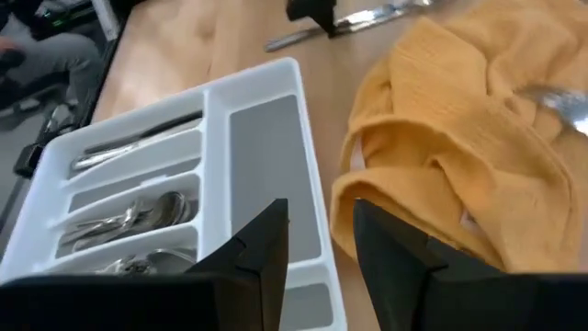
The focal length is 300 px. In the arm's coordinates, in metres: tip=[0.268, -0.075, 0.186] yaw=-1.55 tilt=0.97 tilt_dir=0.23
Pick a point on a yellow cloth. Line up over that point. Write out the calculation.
Yellow cloth: at (474, 152)
Where the gripper would land: (365, 300)
Offset right in the image ≈ 0.095 m
Offset up in the image ≈ 0.080 m
Image right, in the arm's axes = (cos(yaw), sin(yaw)) = (cos(-1.55), sin(-1.55)) = (0.021, -1.000)
Image up, in the arm's axes = (-sin(yaw), cos(yaw)) = (1.000, 0.021)
Move = offset right × image right + offset up × image up = 0.095 × (0.021, -1.000) + 0.080 × (1.000, 0.021) = (0.082, -0.093) m
Target = tip + move = (0.268, -0.075) + (0.082, -0.093) = (0.350, -0.168) m
Length of the move = √(0.082² + (-0.093)²) = 0.124 m
Lined up to begin with (within 0.02 m)? 0.124 ≥ 0.02, so no
